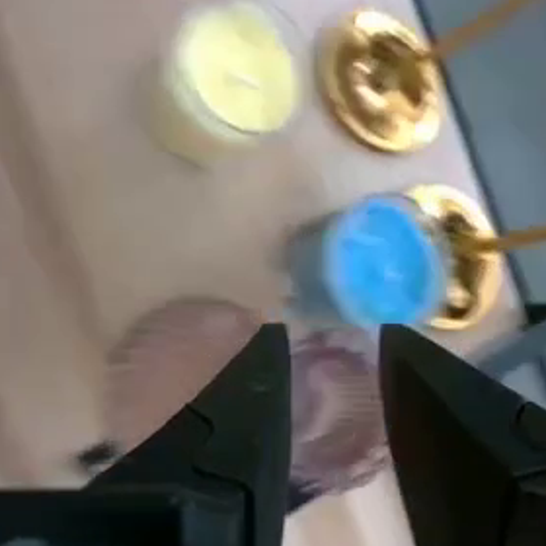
Question: If this photo were flipped top-to-bottom, would the small blue candle @ 365,260 be to the left or right of the yellow candle @ 233,71?
Answer: right

Question: Imagine looking back at the camera from the far side of the scene. Would the small blue candle @ 365,260 be on your right or left compared to the yellow candle @ 233,71?
Answer: left

